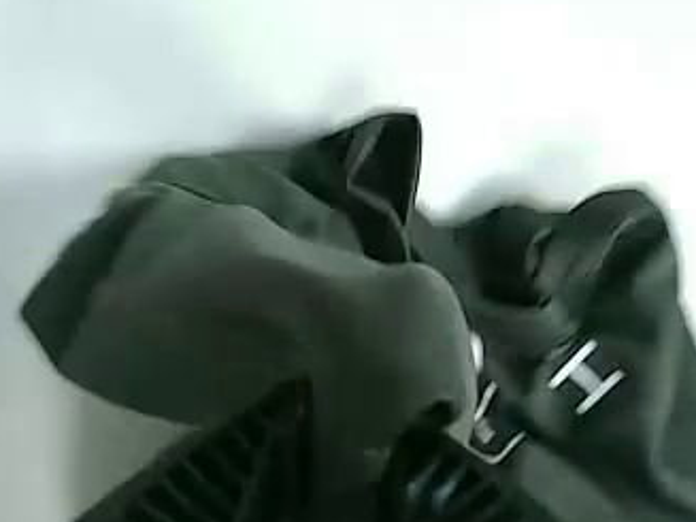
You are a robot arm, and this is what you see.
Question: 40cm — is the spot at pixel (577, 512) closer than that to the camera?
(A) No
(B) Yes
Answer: B

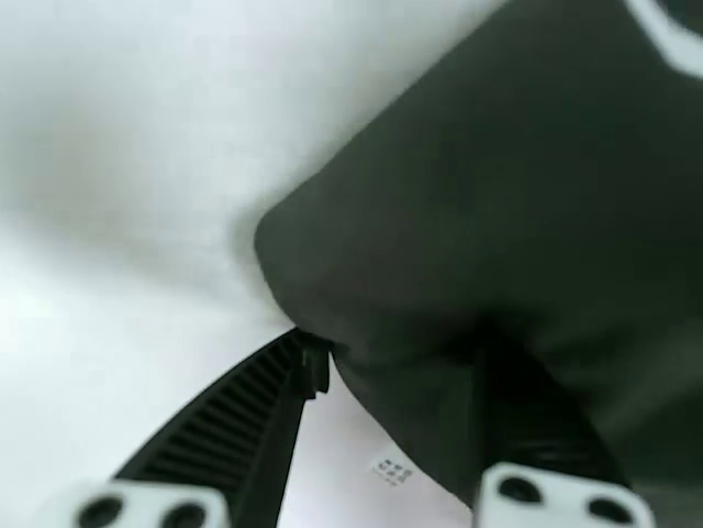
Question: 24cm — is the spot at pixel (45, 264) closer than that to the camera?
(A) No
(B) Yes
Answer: B

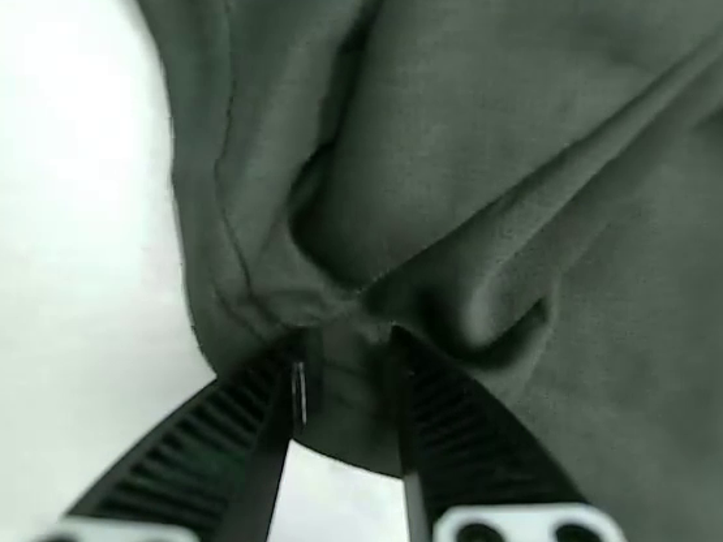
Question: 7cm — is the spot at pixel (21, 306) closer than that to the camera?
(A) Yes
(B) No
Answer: B

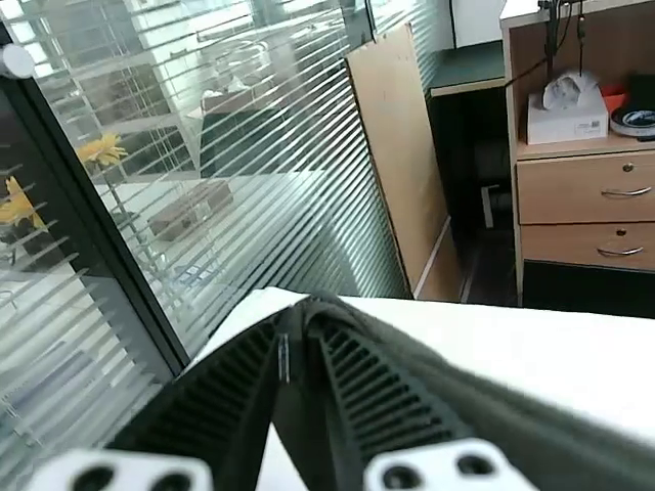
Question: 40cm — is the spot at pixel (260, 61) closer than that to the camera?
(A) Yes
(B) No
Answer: B

